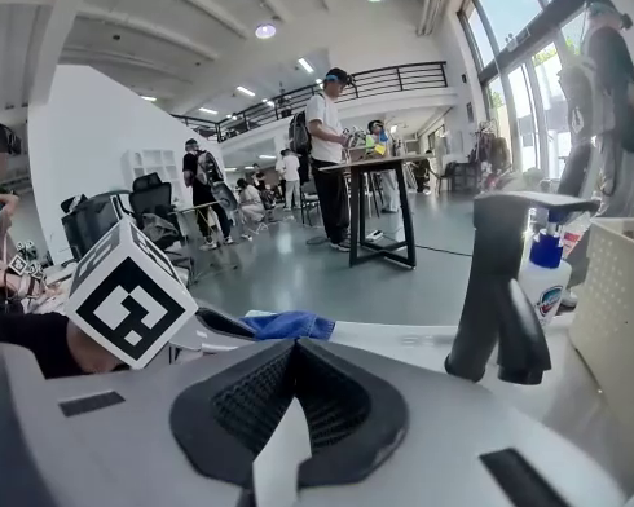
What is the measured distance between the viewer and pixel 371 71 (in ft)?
13.305

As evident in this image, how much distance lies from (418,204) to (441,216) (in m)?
0.998

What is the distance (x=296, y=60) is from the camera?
4405 mm

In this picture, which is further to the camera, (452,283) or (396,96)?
(396,96)

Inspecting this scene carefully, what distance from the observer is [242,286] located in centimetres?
145.7

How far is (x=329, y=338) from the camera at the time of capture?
0.807 ft

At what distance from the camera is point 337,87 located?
139.7 centimetres

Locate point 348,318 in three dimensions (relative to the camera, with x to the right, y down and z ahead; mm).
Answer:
(165, 336, 985)

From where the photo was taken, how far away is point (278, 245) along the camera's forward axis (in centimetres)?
231.9

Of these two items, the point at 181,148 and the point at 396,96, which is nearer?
the point at 181,148

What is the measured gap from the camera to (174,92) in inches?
189.03

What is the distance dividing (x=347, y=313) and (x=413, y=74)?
20.760ft

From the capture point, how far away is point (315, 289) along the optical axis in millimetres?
1301

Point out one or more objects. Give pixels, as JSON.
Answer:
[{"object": "black faucet", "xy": [501, 296]}]

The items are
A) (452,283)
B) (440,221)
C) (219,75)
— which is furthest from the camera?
(219,75)

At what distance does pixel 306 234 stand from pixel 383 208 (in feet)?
4.618

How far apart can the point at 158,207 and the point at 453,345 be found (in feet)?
8.027

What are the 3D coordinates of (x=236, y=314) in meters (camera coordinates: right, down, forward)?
(-0.492, 0.385, 1.122)
